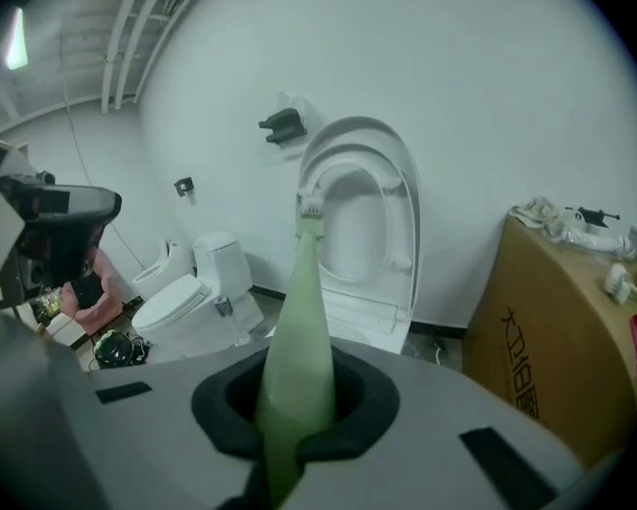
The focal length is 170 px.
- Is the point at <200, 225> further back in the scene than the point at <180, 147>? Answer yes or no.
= Yes.
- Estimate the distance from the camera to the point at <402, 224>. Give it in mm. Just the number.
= 371
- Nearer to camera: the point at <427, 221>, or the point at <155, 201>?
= point at <427, 221>
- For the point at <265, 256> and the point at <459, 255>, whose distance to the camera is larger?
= point at <265, 256>
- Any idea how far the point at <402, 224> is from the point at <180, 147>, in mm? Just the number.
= 1635
